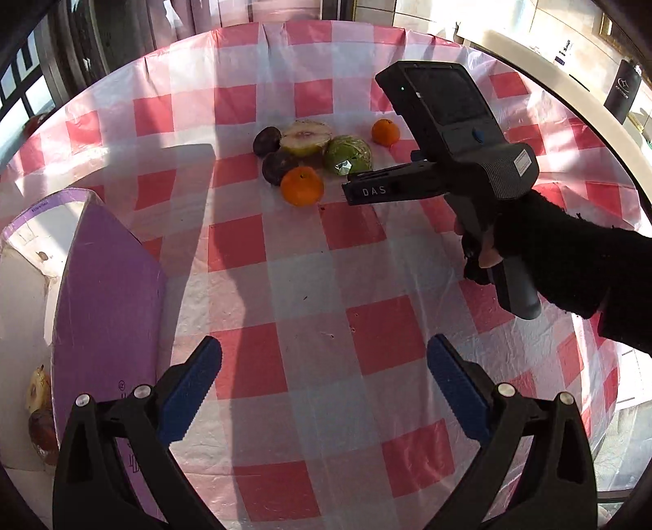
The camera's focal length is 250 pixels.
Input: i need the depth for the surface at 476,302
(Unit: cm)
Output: around 21 centimeters
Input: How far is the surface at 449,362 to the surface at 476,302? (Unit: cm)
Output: around 15 centimeters
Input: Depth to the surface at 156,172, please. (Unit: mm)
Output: around 262 millimeters
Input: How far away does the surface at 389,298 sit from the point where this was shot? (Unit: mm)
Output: around 206 millimeters
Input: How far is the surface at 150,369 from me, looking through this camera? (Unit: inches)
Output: around 6 inches
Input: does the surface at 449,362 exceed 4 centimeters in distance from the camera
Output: yes
